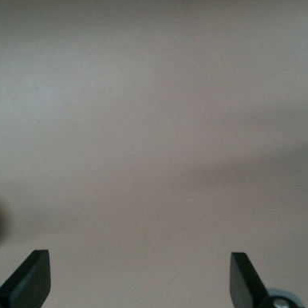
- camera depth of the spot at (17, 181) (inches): 21.3
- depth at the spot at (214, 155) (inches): 20.0
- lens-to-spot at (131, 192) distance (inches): 20.8
